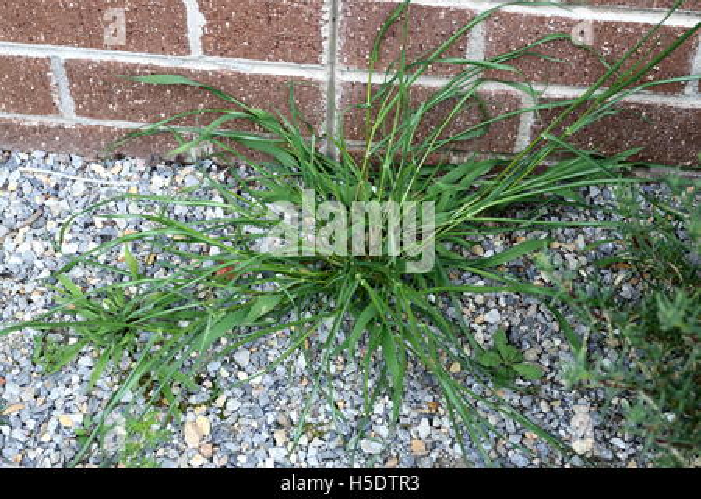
true length of the red brick seen at [175, 100]: 0.23 m.
distance camera to the red brick seen at [175, 100]: 1.21 m.
